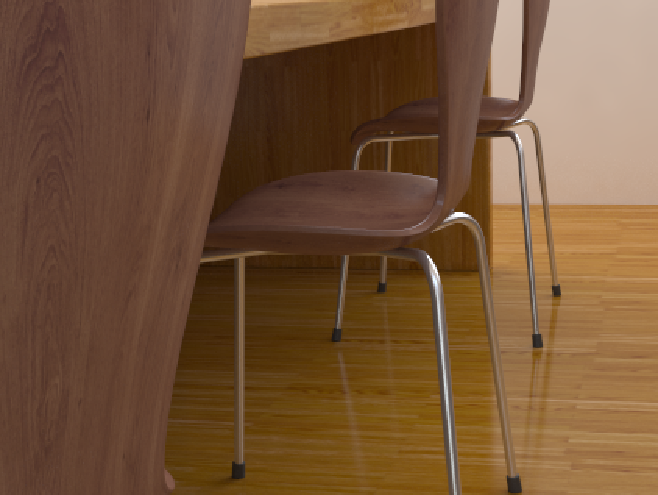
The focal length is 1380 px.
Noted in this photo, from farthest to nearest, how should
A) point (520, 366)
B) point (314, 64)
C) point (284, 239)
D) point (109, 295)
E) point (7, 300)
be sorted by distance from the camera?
point (314, 64) → point (520, 366) → point (284, 239) → point (109, 295) → point (7, 300)

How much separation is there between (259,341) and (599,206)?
165cm

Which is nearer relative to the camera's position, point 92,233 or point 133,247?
point 92,233

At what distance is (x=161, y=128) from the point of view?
514mm

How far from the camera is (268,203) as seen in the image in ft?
5.33

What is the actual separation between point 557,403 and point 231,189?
1.28 metres

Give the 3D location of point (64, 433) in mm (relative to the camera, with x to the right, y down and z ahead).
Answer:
(-93, 65, 484)

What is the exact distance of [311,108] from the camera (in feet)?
10.1

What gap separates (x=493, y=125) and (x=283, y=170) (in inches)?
32.0

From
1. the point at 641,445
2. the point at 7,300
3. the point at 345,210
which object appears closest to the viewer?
the point at 7,300

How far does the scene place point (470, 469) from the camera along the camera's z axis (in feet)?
5.90

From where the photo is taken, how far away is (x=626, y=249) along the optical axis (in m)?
3.25

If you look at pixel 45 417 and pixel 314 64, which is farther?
pixel 314 64

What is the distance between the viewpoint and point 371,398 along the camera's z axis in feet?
6.97

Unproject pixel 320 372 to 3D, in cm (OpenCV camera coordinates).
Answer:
(-1, 21, 228)

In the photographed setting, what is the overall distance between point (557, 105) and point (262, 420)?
2.10 metres

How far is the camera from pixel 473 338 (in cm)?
247

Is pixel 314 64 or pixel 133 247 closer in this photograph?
pixel 133 247

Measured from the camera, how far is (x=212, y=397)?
2162mm

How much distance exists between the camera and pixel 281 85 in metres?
3.08

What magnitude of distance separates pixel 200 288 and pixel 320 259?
309 millimetres

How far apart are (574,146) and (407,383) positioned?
1.86 meters

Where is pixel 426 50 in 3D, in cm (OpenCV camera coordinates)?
(21, -42, 299)
